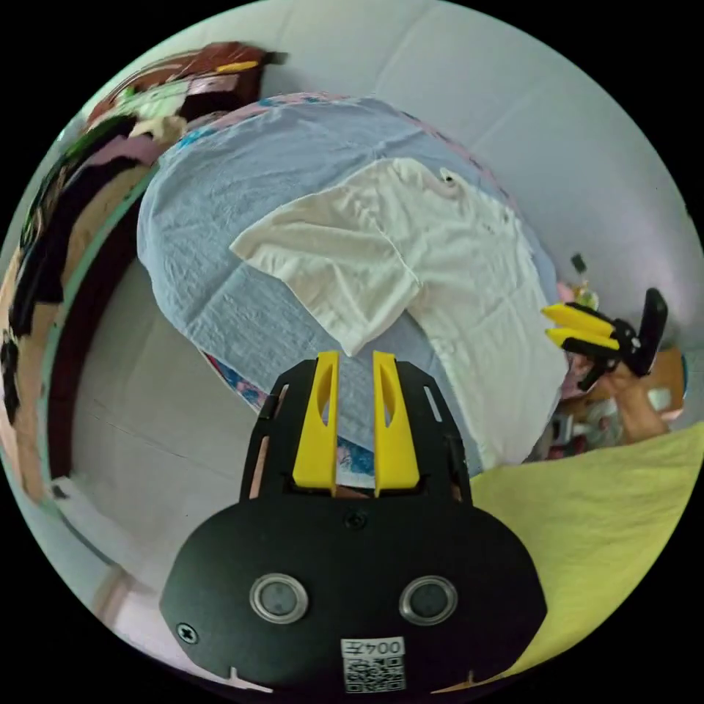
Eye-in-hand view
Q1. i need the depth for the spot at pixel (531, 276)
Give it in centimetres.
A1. Around 61.9 centimetres.

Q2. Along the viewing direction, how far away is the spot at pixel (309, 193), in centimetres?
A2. Around 32.8 centimetres.

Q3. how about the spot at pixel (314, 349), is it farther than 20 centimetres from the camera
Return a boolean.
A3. True

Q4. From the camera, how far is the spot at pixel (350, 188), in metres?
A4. Around 0.350 metres.

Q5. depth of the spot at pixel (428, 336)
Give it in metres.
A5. Around 0.361 metres.

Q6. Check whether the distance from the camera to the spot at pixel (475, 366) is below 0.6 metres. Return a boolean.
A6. True

